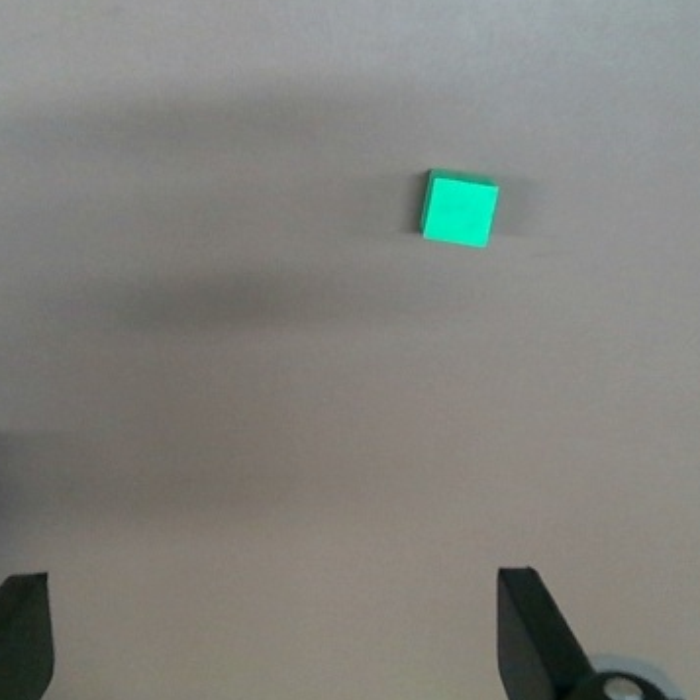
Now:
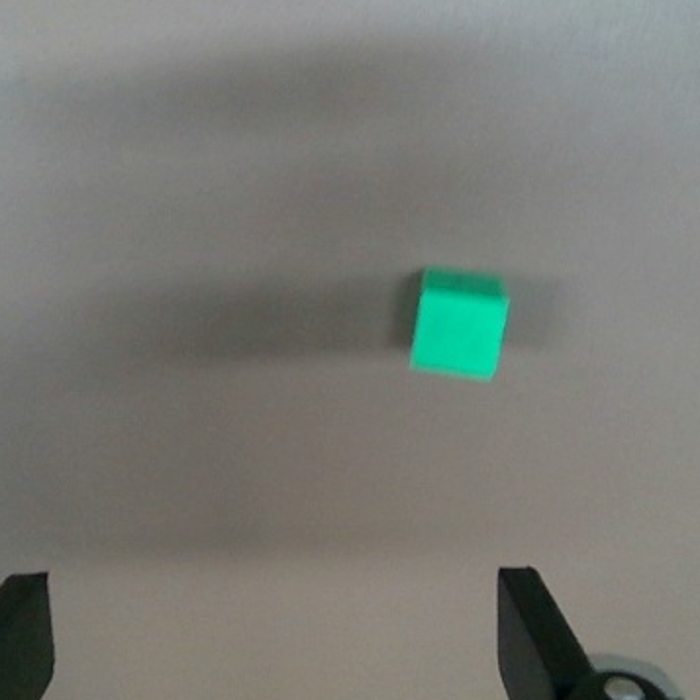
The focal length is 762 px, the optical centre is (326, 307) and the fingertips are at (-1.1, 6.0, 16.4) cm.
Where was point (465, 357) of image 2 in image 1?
[464, 231]
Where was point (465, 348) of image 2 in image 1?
[464, 224]
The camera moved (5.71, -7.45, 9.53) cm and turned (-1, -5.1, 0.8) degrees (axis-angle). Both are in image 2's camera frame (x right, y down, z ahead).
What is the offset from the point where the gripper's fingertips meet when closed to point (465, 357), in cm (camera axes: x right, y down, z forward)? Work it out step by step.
Match in image 1: (464, 231)
Lens distortion: small
Without the rotation = (464, 231) rotated by (1, 5.1, -0.8) degrees = (535, 213)
Shift in y = 213 - 357 = -144 px
Pixels from centre = 213 - 307 = -94 px
Depth = (focal length * move down - pixels from centre * move ahead) / shift = (762 * (-7.45) - (-94) * 9.53) / (-144) = (-5676.9 - (-895.82)) / (-144) = -4781.08 / (-144) = 33.2 cm
Right of the camera = (x - centre x) * depth / focal length = (465 - 326) * 33.2 / 762 = 6.1 cm
Down from the camera = (y - centre y) * depth / focal length = (357 - 307) * 33.2 / 762 = 2.2 cm
Offset = (right, down, depth) - fingertips = (6.1, 2.2, 33.2) - (-1.1, 6.0, 16.4) = (7.2, -3.8, 16.8) cm
Between the fingers? no
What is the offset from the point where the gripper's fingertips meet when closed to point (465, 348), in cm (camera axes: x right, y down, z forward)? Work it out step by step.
Match in image 1: (464, 224)
Lens distortion: small
Without the rotation = (464, 224) rotated by (1, 5.1, -0.8) degrees = (534, 206)
Shift in y = 206 - 348 = -142 px
Pixels from centre = 206 - 307 = -101 px
Depth = (focal length * move down - pixels from centre * move ahead) / shift = (762 * (-7.45) - (-101) * 9.53) / (-142) = (-5676.9 - (-962.53)) / (-142) = -4714.37 / (-142) = 33.2 cm
Right of the camera = (x - centre x) * depth / focal length = (465 - 326) * 33.2 / 762 = 6.1 cm
Down from the camera = (y - centre y) * depth / focal length = (348 - 307) * 33.2 / 762 = 1.8 cm
Offset = (right, down, depth) - fingertips = (6.1, 1.8, 33.2) - (-1.1, 6.0, 16.4) = (7.2, -4.2, 16.8) cm
Between the fingers? no
